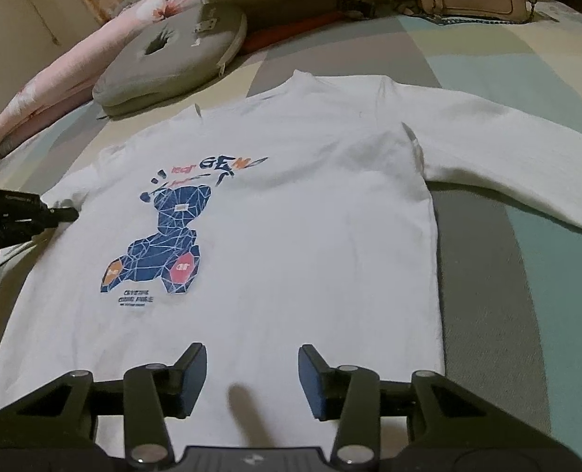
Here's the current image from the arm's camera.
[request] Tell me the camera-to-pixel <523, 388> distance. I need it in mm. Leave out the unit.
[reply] 133
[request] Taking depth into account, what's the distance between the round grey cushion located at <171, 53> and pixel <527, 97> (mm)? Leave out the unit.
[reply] 549
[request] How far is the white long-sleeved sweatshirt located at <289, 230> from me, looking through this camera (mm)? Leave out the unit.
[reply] 244
